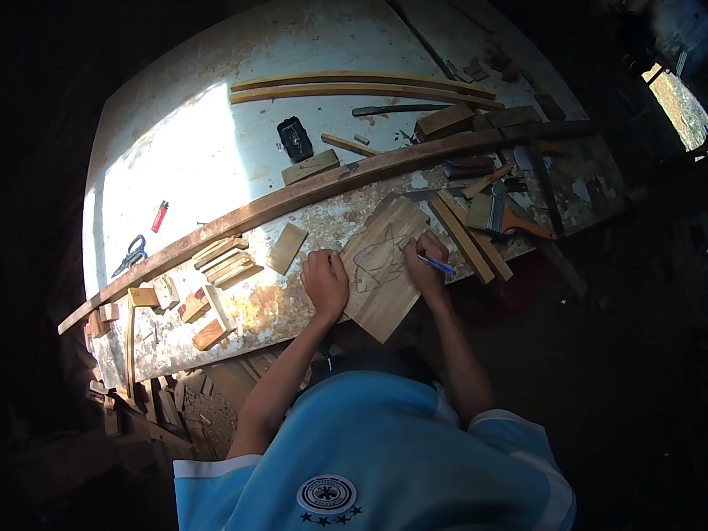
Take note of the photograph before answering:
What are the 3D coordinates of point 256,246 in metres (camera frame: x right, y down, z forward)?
(-0.203, -0.040, 0.543)

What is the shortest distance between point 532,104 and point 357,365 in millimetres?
1291

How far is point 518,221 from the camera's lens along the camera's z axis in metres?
0.444

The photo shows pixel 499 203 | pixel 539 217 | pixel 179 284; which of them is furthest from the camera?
pixel 179 284

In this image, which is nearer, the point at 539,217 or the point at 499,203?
the point at 499,203

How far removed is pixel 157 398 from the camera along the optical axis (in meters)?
1.294

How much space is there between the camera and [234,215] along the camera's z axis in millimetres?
501

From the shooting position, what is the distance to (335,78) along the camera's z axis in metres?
0.562

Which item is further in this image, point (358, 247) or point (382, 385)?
point (358, 247)

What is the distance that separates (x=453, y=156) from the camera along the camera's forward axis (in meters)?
0.506

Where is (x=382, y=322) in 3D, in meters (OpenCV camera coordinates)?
(0.051, 0.102, 0.476)

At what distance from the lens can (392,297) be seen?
0.478m

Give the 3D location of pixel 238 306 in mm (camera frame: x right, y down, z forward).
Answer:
(-244, 83, 531)

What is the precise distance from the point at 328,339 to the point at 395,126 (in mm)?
1018

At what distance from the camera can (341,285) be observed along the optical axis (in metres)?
0.459

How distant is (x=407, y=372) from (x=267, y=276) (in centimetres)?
90.1

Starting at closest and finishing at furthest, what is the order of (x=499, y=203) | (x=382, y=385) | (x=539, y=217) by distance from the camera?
(x=382, y=385)
(x=499, y=203)
(x=539, y=217)

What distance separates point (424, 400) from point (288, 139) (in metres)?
0.577

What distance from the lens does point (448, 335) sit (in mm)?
397

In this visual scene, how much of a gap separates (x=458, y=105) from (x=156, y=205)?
0.802 metres

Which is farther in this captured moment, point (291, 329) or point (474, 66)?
point (474, 66)

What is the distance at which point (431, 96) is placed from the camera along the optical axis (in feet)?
1.838

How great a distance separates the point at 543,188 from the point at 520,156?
97mm
